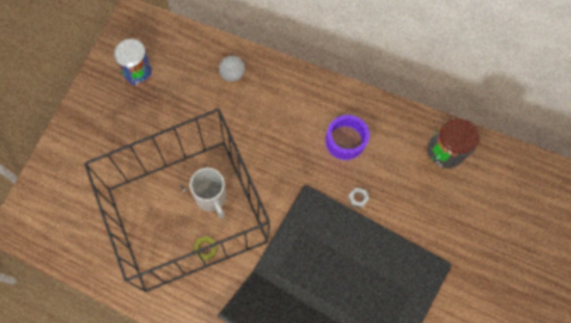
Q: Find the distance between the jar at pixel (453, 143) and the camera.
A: ~1.31 m
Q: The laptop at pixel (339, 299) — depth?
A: ~1.29 m
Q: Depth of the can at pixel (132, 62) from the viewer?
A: ~1.34 m
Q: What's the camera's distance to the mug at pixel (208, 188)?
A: ~1.36 m
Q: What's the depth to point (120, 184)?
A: ~1.35 m
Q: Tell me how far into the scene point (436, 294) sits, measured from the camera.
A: ~1.30 m
